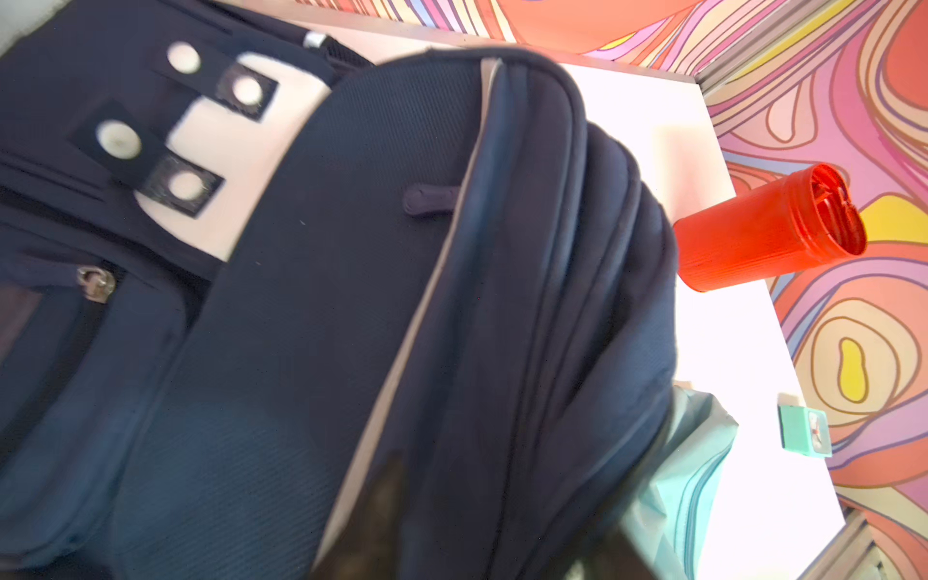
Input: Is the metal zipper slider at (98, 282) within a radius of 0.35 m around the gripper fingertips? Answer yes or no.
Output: yes
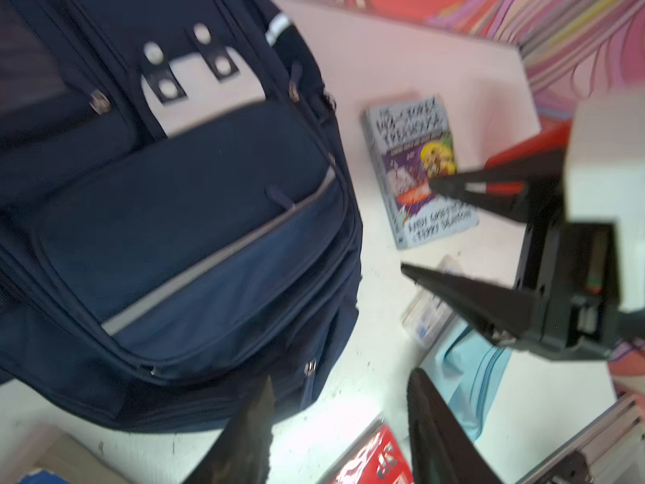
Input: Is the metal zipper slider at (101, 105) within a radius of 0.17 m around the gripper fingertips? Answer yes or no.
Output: no
